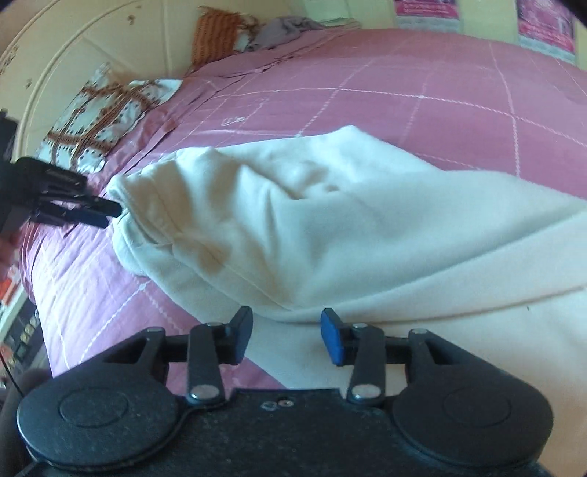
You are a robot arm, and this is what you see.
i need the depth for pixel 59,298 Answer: 324 mm
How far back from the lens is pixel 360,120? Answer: 365 mm
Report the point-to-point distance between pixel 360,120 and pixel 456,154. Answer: 154 mm
